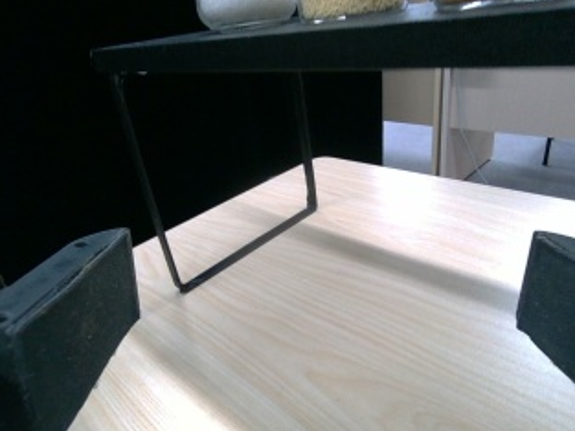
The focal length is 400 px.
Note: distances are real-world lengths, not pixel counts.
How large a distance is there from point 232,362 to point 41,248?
1.005 metres

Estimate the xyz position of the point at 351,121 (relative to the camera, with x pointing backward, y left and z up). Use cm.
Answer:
(-139.6, -22.5, 32.8)

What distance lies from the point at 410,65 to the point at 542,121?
5.229ft

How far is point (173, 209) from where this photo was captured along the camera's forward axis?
1.124m

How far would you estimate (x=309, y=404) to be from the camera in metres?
0.257

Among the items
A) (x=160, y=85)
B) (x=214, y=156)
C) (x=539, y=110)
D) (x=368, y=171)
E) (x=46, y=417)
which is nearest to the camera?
(x=46, y=417)

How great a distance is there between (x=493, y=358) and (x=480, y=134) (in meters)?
1.934

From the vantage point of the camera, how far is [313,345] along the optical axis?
0.302 m

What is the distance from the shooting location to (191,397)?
0.273 m

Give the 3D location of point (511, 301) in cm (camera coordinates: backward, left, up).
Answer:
(-31.5, -17.8, -6.8)

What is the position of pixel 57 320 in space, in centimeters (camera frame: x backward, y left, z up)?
(-6.6, 3.8, -1.7)

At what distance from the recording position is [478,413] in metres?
0.236

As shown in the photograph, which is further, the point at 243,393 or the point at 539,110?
the point at 539,110

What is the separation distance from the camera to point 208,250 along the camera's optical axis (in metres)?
0.445

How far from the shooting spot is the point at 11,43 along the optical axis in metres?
0.911

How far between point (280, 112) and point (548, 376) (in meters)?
1.054

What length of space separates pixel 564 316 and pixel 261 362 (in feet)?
0.803

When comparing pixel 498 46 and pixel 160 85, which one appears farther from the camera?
pixel 160 85

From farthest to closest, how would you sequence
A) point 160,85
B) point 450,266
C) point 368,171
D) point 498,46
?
point 160,85 → point 368,171 → point 450,266 → point 498,46

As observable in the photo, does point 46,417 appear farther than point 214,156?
No

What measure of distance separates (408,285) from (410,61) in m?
0.248

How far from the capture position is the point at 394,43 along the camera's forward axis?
139 mm

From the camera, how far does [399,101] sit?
1.778 metres
